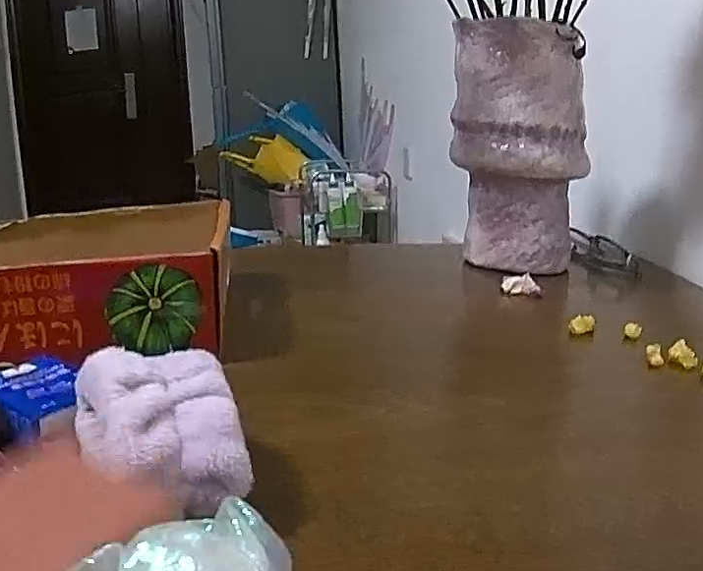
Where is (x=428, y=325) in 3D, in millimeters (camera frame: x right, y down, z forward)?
(55, 28, 528)

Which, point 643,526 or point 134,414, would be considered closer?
point 134,414

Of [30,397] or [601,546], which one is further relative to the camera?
[30,397]

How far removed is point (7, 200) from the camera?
14.442 ft

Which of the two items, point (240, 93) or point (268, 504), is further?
point (240, 93)

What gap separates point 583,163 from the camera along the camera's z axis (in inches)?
26.59

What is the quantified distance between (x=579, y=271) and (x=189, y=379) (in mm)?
527

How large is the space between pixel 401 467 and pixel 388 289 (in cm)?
30.8

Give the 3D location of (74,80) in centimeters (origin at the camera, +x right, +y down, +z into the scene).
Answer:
(-179.1, -146.2, 461.4)

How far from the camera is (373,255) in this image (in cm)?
75.8

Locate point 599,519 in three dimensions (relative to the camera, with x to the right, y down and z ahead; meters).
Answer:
(0.108, 0.092, 0.287)

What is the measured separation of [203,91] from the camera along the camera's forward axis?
481.6cm

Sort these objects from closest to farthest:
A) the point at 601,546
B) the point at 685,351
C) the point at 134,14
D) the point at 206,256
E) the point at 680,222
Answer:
the point at 601,546 < the point at 206,256 < the point at 685,351 < the point at 680,222 < the point at 134,14

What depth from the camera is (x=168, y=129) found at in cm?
483.0

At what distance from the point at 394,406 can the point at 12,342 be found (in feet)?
0.782

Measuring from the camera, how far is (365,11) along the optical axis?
2.522 m

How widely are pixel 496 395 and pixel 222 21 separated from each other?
296.6 centimetres

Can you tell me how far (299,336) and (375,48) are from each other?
211.3 centimetres

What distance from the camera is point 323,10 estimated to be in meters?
3.114

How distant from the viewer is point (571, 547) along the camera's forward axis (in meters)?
0.266

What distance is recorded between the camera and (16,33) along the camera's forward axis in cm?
444.5

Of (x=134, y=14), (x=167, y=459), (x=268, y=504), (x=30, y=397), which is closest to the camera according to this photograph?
(x=167, y=459)
